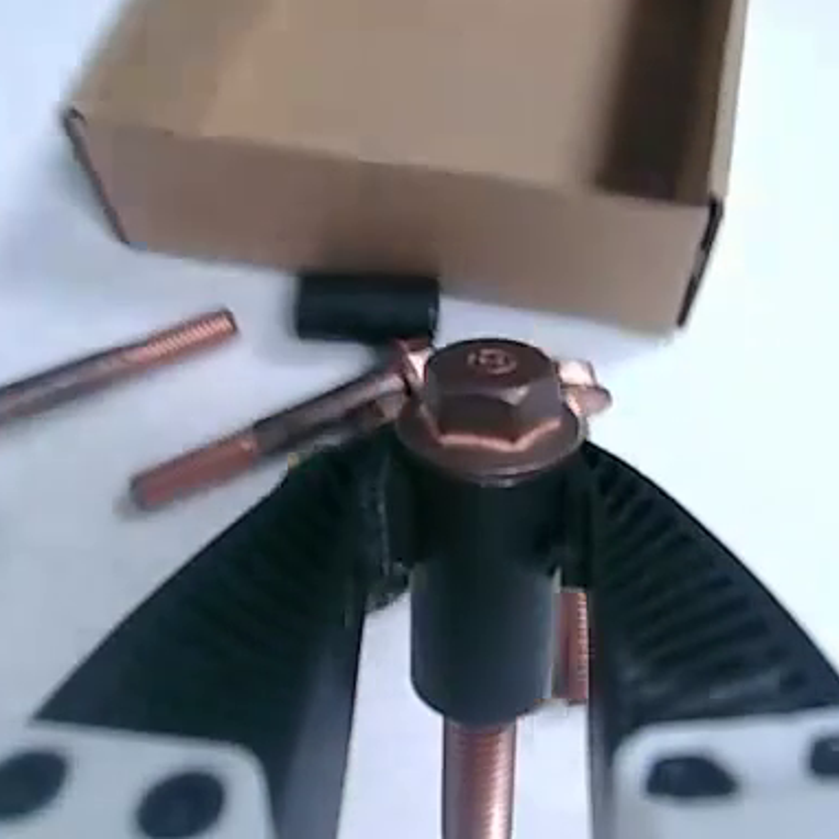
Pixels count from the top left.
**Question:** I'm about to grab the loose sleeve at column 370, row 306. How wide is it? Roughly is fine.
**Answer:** About 2cm

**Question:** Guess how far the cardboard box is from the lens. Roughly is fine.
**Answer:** About 23cm

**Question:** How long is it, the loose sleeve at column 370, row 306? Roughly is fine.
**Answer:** About 4cm

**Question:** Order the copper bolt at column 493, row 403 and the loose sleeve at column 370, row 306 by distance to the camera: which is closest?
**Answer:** The copper bolt

